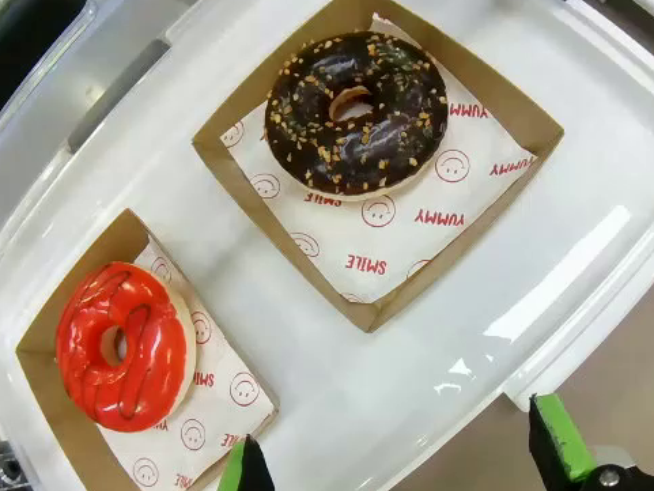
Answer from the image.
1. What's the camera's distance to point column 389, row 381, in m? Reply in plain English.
Its depth is about 0.235 m.
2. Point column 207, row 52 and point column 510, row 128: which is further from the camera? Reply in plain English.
Farther: point column 207, row 52
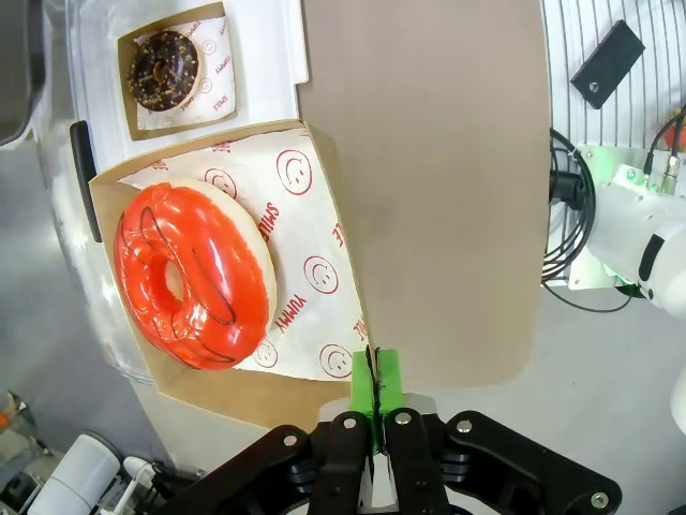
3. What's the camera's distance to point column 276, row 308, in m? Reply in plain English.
Its depth is about 0.165 m.
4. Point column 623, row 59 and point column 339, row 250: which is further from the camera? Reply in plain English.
Farther: point column 623, row 59
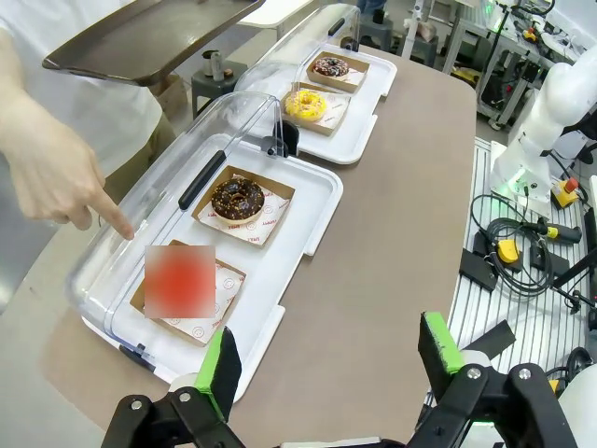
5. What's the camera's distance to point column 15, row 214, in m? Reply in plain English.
Its depth is about 1.603 m.
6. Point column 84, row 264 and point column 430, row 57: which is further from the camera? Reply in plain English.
Farther: point column 430, row 57
